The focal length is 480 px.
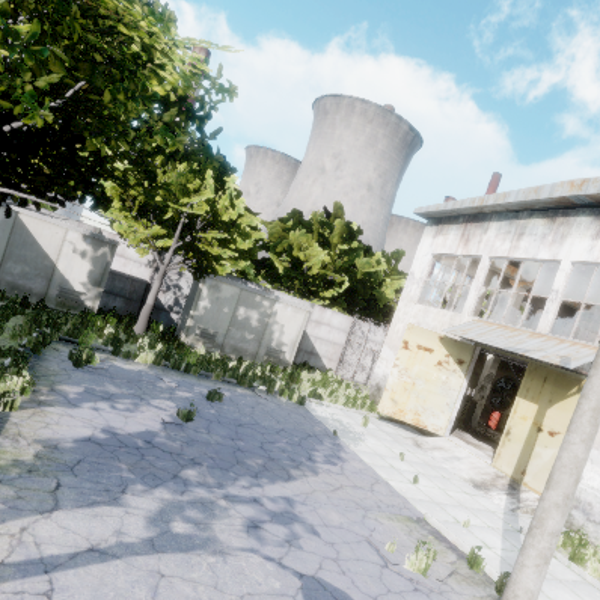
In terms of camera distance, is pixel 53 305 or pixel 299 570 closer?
pixel 299 570

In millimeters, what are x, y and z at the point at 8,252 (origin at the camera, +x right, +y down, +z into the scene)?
(-10963, -1708, 19478)

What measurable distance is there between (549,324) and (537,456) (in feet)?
14.7

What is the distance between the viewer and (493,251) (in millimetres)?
19535

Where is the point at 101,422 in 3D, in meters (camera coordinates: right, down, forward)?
(-3.98, 2.53, 10.01)

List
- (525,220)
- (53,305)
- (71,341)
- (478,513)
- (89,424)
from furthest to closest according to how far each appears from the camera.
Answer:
(53,305) > (525,220) > (71,341) > (478,513) > (89,424)

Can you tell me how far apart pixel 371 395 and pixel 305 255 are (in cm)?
855

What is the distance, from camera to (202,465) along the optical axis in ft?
31.0

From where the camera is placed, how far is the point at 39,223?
776 inches

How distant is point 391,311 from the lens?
32.6 m

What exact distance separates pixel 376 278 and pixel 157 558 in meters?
26.3

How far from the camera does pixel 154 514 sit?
7.09 metres

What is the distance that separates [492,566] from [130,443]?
24.4 ft

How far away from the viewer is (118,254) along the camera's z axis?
24.3m

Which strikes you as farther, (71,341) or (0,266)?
(0,266)

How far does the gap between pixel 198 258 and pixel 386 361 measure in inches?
412

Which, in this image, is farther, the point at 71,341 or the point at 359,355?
the point at 359,355

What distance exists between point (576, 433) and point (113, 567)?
674 cm

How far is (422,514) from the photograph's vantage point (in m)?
10.5

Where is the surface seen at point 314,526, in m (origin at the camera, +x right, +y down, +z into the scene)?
(0.27, 4.01, 8.24)

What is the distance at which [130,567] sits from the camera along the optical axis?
226 inches

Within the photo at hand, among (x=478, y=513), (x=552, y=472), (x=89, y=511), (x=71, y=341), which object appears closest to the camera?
(x=89, y=511)

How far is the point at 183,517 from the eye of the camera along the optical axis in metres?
7.24
